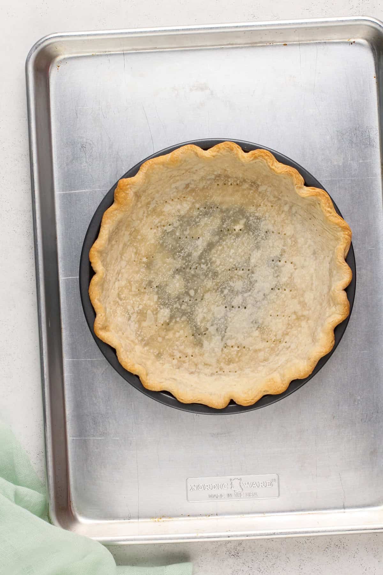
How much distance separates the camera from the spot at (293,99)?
67.3 cm
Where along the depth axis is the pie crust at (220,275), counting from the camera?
66.7 cm
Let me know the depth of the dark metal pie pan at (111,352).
63.0 cm
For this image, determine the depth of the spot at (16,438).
69.5 cm
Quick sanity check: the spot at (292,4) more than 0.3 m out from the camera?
yes
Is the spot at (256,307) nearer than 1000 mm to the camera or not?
yes
